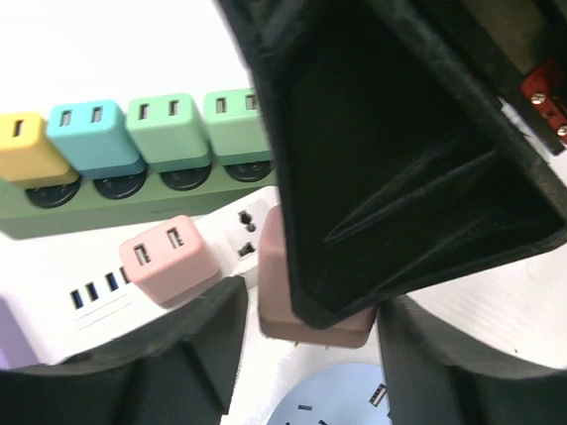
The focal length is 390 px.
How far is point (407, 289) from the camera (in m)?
0.100
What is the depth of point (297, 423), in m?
0.209
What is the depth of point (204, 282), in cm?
22.7
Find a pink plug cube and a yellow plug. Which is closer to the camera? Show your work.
Pink plug cube: pixel (169, 260), depth ≈ 19.3 cm
Yellow plug: pixel (32, 163), depth ≈ 23.2 cm
Compare the depths: 19.3 < 23.2
Answer: pink plug cube
